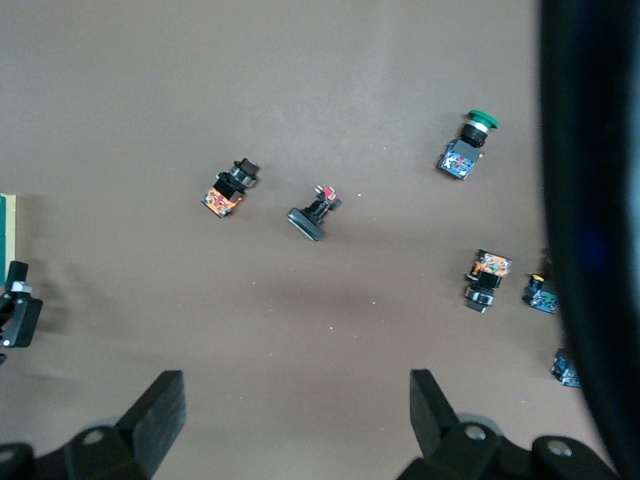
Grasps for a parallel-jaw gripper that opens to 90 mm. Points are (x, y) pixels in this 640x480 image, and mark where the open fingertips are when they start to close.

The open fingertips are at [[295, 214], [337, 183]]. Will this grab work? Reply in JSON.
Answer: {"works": false, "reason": "finger_hits_object"}

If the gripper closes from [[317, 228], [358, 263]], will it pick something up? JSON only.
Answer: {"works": false, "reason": "finger_hits_object"}

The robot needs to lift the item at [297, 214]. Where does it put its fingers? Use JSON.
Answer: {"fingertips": [[295, 233], [336, 181]]}

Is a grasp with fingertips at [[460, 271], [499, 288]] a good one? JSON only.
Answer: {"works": true}

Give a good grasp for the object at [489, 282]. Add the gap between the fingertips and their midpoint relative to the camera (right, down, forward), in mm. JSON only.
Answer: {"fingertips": [[453, 266], [508, 289]], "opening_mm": 79, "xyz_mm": [207, 47, 504]}

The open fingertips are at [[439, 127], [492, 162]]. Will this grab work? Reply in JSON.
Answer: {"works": true}

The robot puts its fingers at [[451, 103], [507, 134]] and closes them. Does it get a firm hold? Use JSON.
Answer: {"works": true}

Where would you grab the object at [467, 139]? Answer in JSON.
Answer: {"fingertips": [[444, 134], [485, 157]]}

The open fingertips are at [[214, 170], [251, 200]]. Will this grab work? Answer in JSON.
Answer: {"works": true}

